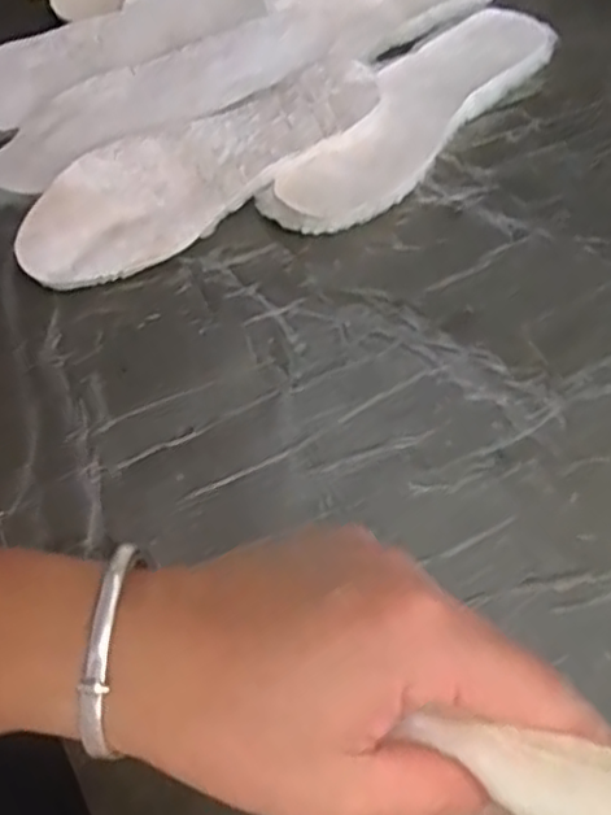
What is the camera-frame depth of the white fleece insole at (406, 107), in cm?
61.9
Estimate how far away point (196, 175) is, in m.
0.582
